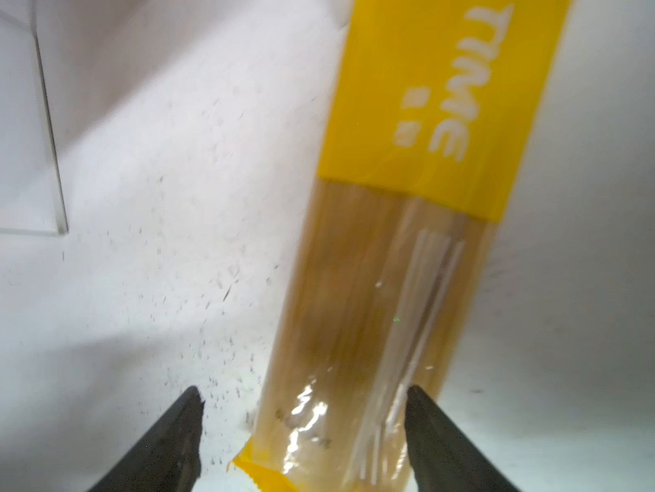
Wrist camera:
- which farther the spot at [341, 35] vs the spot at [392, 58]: spot at [341, 35]
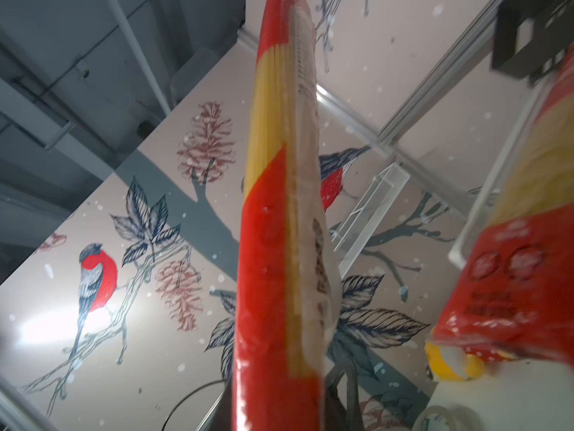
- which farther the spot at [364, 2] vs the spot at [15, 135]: spot at [15, 135]
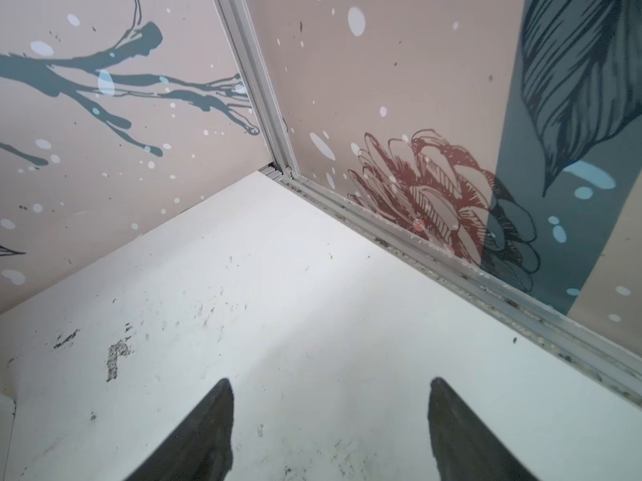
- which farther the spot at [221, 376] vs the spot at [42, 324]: spot at [42, 324]
